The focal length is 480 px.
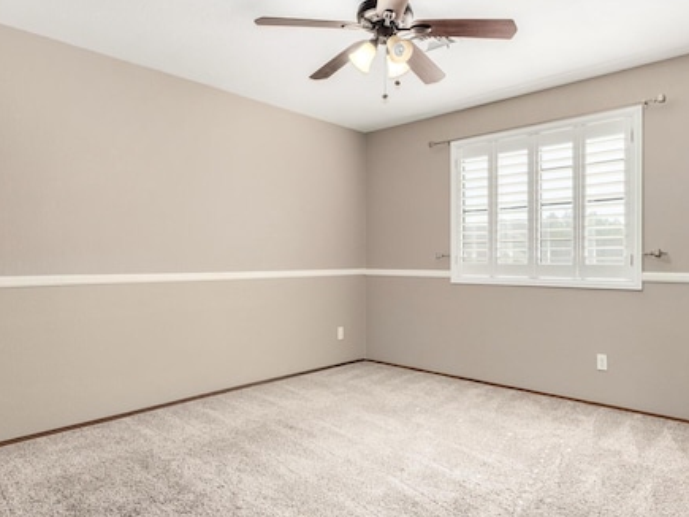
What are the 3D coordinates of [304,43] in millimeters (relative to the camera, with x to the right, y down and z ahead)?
(-242, -1387, 3167)

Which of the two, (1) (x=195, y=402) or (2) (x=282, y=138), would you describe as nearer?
(1) (x=195, y=402)

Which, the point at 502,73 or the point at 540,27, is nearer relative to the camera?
the point at 540,27

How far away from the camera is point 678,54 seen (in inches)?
122

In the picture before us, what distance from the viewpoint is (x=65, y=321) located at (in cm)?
338

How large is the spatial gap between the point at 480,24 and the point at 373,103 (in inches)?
88.6

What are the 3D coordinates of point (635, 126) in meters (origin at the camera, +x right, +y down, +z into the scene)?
(2.12, -0.96, 3.32)

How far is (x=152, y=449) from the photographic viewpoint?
2.96 m

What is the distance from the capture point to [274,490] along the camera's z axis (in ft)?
7.79

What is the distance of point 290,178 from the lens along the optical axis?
15.4 ft

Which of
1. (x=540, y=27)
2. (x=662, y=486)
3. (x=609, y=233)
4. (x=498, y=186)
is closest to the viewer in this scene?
(x=662, y=486)

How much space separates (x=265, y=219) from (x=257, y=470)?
7.87 ft

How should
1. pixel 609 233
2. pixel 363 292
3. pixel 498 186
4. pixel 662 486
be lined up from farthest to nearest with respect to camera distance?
pixel 363 292 > pixel 498 186 > pixel 609 233 > pixel 662 486

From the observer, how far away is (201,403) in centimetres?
387

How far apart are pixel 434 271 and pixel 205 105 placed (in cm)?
252

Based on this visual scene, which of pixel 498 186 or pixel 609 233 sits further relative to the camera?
pixel 498 186

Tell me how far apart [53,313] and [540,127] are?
3.82m

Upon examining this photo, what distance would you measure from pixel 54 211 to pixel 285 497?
7.78 ft

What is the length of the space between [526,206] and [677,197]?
44.7 inches

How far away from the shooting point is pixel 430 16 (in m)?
2.80

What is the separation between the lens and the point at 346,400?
152 inches

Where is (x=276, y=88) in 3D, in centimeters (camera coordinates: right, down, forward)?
(-54, -141, 407)

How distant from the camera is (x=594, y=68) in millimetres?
3413
